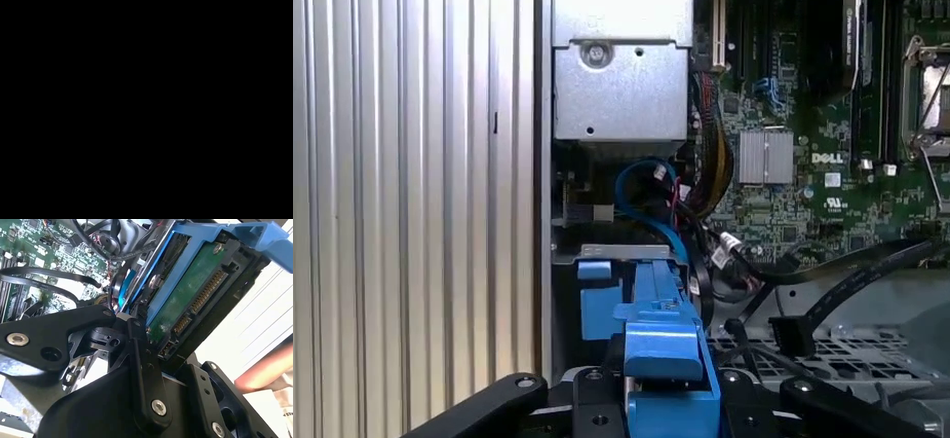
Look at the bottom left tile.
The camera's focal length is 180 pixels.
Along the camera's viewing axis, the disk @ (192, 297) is 0.10 metres out.
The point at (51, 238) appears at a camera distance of 0.28 metres.
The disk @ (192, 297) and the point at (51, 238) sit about 0.28 metres from each other.
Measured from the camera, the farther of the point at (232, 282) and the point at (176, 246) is the point at (176, 246).
